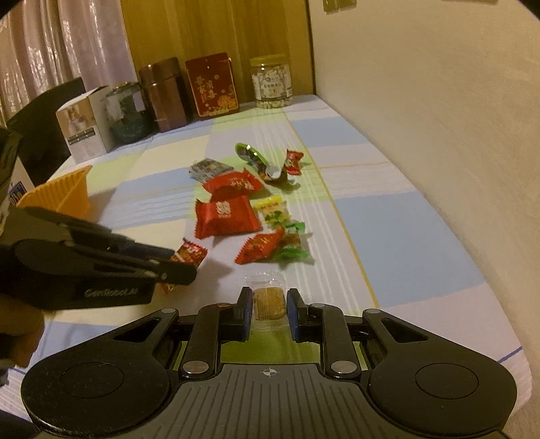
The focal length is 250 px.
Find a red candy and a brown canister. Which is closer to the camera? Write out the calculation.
Red candy: at (233, 215), depth ≈ 26.0 cm
Brown canister: at (162, 81), depth ≈ 50.9 cm
Depths: 26.0 < 50.9
Closer: red candy
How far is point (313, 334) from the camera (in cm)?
9.1
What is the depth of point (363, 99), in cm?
38.5
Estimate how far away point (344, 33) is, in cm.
35.7
